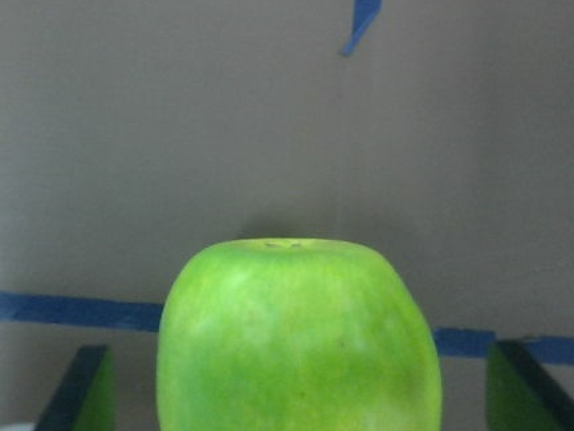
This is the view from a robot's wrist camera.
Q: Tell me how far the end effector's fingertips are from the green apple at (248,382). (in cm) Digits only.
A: 2.5
